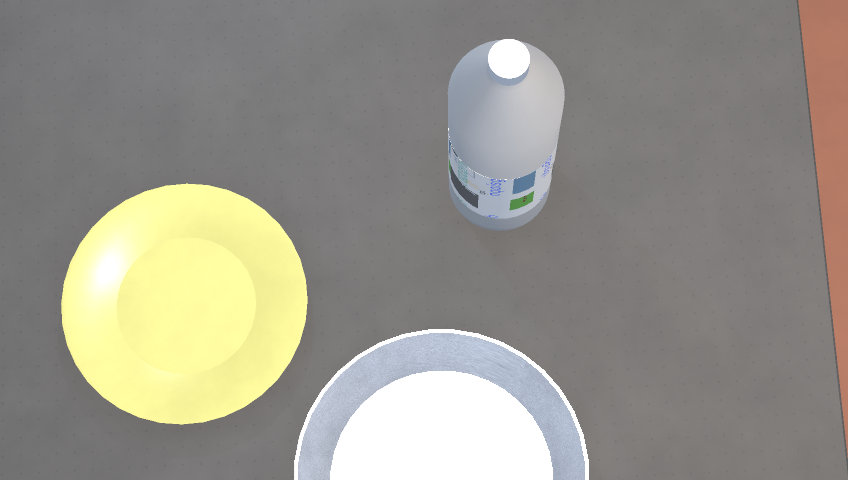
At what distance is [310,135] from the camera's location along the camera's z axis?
1.70 meters

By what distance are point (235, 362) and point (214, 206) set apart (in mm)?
137

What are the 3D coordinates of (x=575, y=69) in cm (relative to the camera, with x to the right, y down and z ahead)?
(13.3, -15.0, 170.7)

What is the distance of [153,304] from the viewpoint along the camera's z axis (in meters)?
1.65

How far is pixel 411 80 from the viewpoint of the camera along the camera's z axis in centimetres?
170.6

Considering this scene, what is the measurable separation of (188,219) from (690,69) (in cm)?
45.8

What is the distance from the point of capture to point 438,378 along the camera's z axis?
163.4 cm

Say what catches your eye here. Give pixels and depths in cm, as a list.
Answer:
- bottle [503, 133]: 143.3 cm

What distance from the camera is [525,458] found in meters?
1.62

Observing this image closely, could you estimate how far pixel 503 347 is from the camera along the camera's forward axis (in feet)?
5.25

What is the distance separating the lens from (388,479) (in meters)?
1.61

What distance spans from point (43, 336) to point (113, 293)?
2.74 inches

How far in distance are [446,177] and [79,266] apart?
1.064 feet

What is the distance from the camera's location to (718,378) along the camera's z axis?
64.36 inches

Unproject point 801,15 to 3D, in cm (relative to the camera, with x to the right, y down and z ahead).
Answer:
(49.7, -29.6, 255.0)
